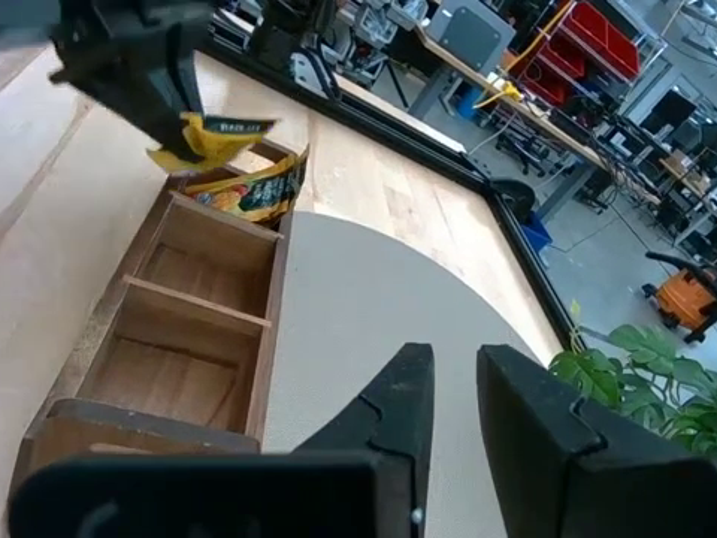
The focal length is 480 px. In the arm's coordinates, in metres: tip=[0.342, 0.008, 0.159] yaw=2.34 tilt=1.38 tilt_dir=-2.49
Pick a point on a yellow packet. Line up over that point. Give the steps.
Yellow packet: pixel (220, 135)
Going straight down, the gripper lands: below the picture
Gap right in the picture ~ -0.098 m
Gap up in the picture ~ 0.199 m
Picture right, in the arm's axes = (cos(yaw), sin(yaw)) = (cos(2.34), sin(2.34)) = (-0.696, 0.718)
Picture up, in the arm's axes = (-sin(yaw), cos(yaw)) = (-0.718, -0.696)
Move = gap right * picture right + gap up * picture up = -0.098 * (-0.696, 0.718) + 0.199 * (-0.718, -0.696) = (-0.075, -0.209) m
Target = tip + move = (0.342, 0.008) + (-0.075, -0.209) = (0.267, -0.201) m
Distance to move = sqrt((-0.075)**2 + (-0.209)**2) = 0.222 m
Lined up before moving (within 0.02 m)? 0.222 >= 0.02, so no
